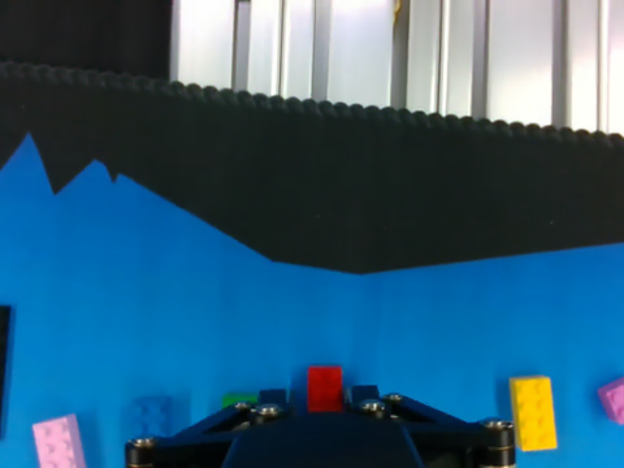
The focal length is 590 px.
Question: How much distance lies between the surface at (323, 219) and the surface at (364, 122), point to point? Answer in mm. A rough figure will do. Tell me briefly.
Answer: About 52 mm apart.

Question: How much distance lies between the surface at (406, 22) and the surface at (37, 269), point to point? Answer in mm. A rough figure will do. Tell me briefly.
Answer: About 218 mm apart.

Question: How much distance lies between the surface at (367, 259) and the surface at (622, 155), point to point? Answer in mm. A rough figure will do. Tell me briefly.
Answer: About 136 mm apart.

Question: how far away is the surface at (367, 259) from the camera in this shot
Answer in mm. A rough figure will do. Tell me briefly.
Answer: It's roughly 285 mm from the lens.

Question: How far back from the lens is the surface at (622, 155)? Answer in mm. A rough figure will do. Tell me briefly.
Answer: That's 287 mm.

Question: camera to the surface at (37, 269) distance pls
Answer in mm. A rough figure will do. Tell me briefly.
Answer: 288 mm, roughly.

